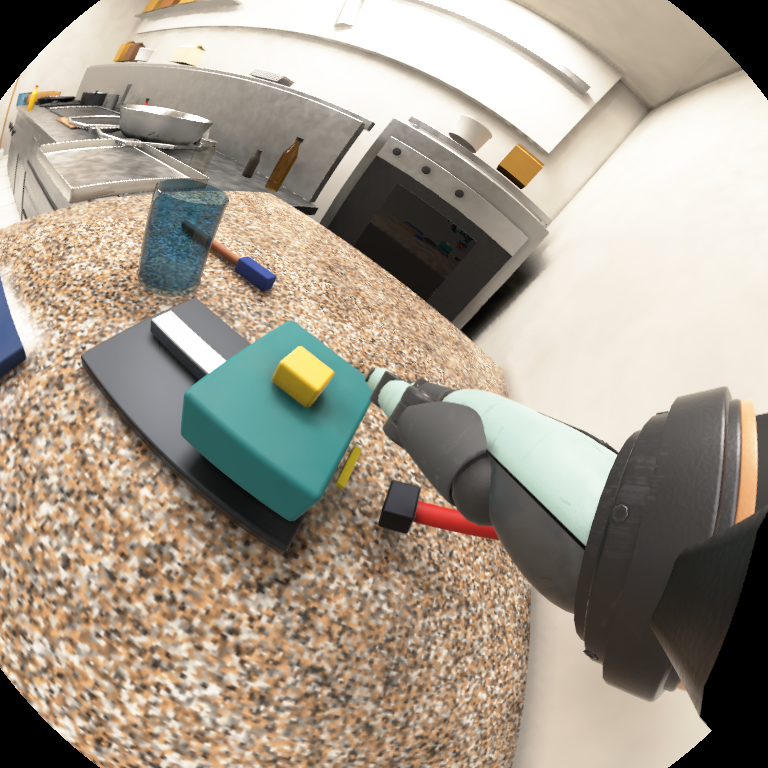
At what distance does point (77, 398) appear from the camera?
0.491ft

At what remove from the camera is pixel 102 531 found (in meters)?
0.115

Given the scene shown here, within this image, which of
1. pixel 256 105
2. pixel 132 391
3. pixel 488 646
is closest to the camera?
pixel 132 391

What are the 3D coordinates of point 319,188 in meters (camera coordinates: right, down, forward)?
(-0.293, -0.888, 1.077)

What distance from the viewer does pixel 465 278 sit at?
1.235 m

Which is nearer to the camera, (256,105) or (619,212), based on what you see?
(619,212)

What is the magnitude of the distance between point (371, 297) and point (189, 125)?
1.156 m

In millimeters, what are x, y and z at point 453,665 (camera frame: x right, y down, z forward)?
(71, 288, 188)

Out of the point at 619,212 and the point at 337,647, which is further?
the point at 619,212

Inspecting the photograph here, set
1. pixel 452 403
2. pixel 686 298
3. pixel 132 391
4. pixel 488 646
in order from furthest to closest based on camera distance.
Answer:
pixel 686 298
pixel 488 646
pixel 132 391
pixel 452 403

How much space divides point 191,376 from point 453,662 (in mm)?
391

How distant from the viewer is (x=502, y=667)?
203mm

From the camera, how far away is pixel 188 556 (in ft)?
0.493

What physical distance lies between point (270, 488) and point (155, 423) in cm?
12.1

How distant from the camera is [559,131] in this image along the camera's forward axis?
107.1cm

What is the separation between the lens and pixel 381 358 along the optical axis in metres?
0.493

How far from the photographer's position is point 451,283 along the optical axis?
1264 mm

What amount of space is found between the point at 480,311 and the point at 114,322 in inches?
69.40

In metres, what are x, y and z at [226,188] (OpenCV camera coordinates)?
(-0.540, -0.670, 0.723)

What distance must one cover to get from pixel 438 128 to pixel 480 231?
1.025 meters

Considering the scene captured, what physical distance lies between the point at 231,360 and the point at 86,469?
157mm

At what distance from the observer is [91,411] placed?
0.511 ft

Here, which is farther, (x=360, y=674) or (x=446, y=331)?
(x=446, y=331)
